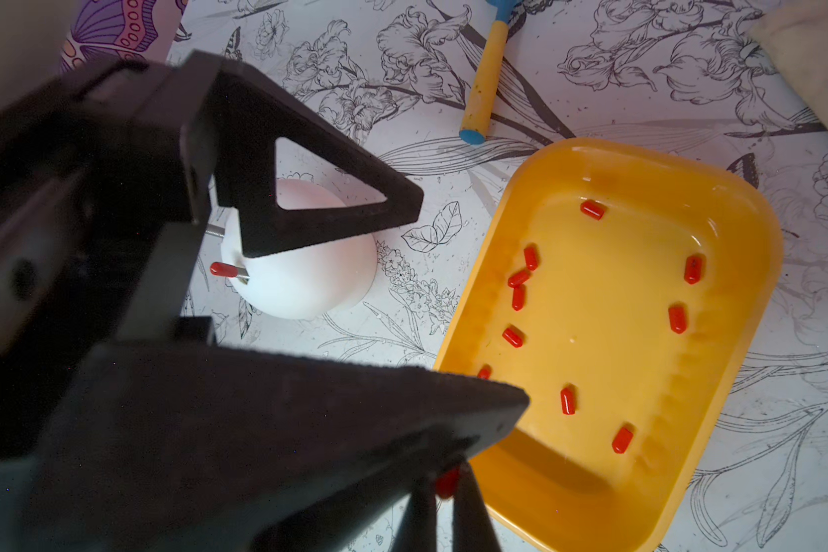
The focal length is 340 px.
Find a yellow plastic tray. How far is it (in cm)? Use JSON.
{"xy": [586, 500], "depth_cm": 26.0}
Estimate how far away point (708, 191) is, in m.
0.210
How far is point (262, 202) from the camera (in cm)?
12.9
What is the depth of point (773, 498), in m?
0.228
